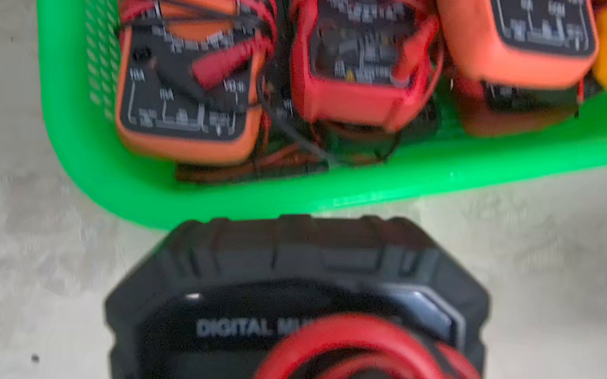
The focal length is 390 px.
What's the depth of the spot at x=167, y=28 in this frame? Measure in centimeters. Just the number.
20.1
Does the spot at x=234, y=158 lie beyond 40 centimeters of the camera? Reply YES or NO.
NO
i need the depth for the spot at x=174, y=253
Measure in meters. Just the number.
0.075
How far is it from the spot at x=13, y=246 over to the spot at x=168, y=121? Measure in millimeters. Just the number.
148
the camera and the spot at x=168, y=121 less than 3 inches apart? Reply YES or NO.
NO
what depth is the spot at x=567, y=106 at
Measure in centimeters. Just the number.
24.3
